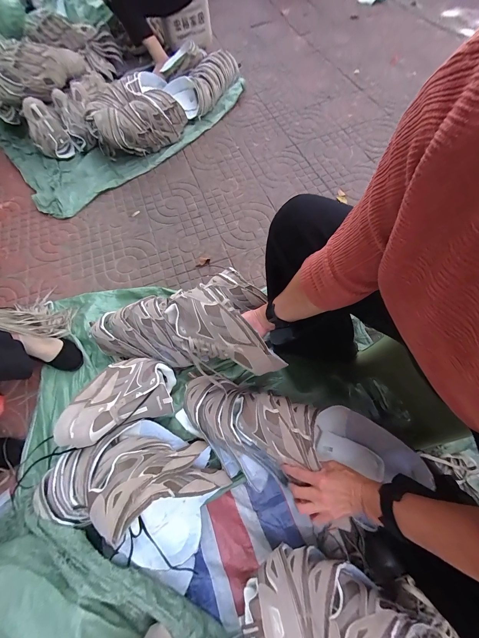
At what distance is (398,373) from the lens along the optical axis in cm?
58.4

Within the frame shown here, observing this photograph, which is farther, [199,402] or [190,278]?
[190,278]

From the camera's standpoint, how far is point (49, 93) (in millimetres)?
1076

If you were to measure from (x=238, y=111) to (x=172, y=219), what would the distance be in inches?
29.28

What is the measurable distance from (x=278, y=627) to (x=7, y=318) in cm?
89.2

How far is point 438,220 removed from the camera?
0.633 ft

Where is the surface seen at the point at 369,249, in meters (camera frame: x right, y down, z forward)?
(0.144, -0.077, 0.280)

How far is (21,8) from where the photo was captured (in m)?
1.269

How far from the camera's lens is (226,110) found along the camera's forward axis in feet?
4.215

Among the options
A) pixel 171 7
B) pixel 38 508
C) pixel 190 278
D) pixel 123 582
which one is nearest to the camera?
pixel 123 582

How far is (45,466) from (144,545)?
0.347 meters

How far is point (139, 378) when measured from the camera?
2.035 feet

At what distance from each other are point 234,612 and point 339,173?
1.406 m

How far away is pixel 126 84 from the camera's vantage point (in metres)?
1.076

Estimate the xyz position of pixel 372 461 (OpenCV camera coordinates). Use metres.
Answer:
(0.280, 0.299, 0.529)

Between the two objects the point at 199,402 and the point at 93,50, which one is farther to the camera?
the point at 93,50

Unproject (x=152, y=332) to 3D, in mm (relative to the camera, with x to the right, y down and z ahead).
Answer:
(-236, 36, 683)

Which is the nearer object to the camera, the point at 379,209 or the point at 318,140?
the point at 379,209

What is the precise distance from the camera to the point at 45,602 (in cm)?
43.1

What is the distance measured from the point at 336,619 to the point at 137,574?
35.9cm

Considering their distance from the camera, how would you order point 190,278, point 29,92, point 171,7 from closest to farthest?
point 190,278
point 29,92
point 171,7

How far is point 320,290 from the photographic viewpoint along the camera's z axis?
0.392 m

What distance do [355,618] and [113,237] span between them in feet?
3.979
